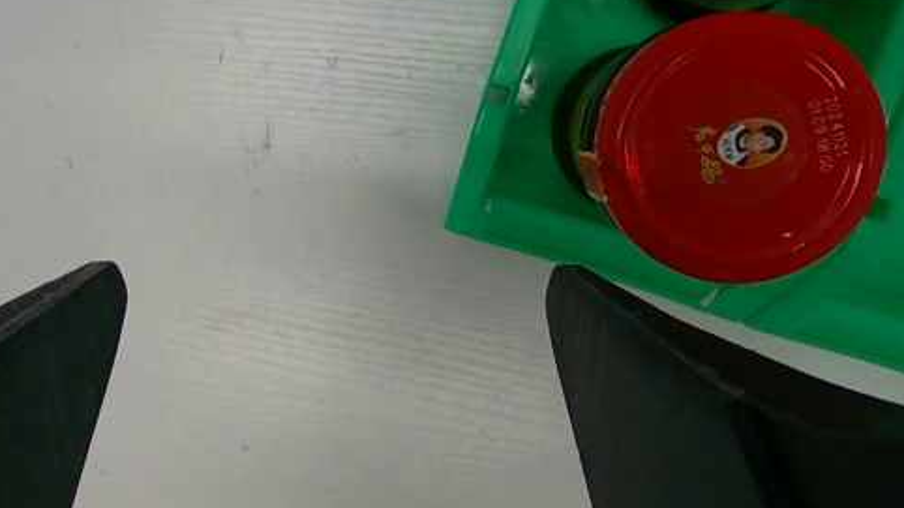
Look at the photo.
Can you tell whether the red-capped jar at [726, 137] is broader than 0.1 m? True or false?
False

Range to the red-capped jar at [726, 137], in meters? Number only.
0.173

